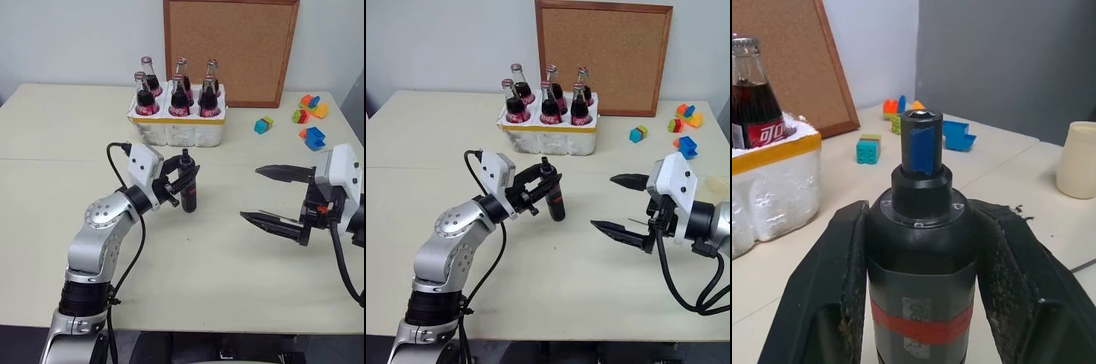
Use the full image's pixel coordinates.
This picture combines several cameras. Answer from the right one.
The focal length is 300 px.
Prompt: How distant is the cream cup @ x=1090, y=158 from point x=1022, y=277 in millimetres? Roughly is fine.
Response: 365 mm

Prompt: Compute the depth of point x=1022, y=277 in camera coordinates. [millimetres] Roughly is fine.
Response: 64 mm

Prompt: Tell me how far into the scene point x=862, y=228 sits, measured from the camera. [millimetres] Roughly is fine.
Response: 83 mm

Prompt: Need to know if the cream cup @ x=1090, y=158 is further from the camera than point x=833, y=25. Answer yes or no.
Response: no

Prompt: Please report the distance between the lens and point x=956, y=123. [millimetres] Roughly is fine.
Response: 523 mm

Prompt: Depth to point x=929, y=53, please. [millimetres] Roughly is fine.
Response: 840 mm

Prompt: distance from camera to point x=736, y=46 in millimetres? Roughly is fine.
Response: 237 mm

